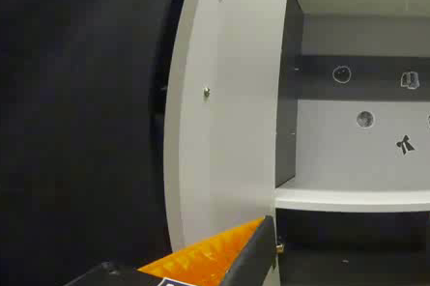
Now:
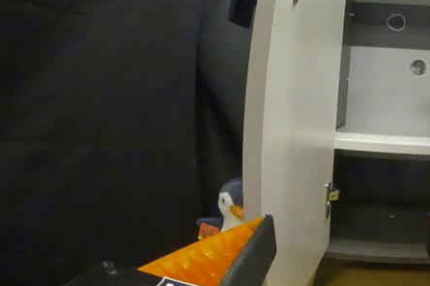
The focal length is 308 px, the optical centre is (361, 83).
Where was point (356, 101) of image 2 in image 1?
[302, 156]
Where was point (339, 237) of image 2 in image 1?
[292, 283]
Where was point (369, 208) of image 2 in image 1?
[324, 254]
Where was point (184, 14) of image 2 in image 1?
[137, 61]
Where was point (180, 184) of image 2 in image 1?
[142, 229]
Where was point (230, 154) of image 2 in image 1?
hidden
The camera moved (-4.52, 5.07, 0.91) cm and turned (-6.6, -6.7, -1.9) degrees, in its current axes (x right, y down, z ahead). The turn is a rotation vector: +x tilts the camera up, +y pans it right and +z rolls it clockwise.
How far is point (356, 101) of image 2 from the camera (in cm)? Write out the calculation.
In image 1: (302, 156)
Lens distortion: too large to triangulate
Depth by eye ≈ 71.8 cm
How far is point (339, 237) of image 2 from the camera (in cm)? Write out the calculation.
In image 1: (292, 283)
Lens distortion: too large to triangulate
Depth by eye ≈ 46.4 cm
